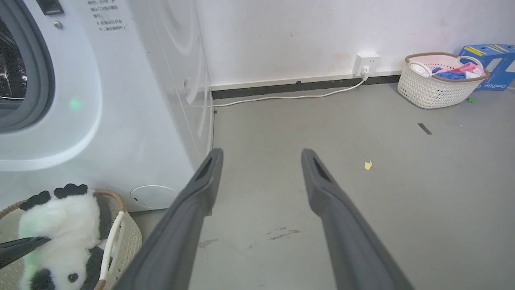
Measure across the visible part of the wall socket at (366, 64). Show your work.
Real span ≈ 10.7 cm
Endpoints: (354, 64), (378, 64)
Apparent span = 378 - 354 = 24 px
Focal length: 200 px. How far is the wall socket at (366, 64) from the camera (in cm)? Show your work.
Depth = focal length × real span / apparent span = 200 × 10.7 / 24 = 89.2 cm
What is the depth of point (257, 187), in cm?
59.2
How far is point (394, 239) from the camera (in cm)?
47.5
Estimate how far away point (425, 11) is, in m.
0.745
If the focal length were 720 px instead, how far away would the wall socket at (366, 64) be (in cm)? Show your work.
Depth = focal length × real span / apparent span = 720 × 10.7 / 24 = 321.0 cm
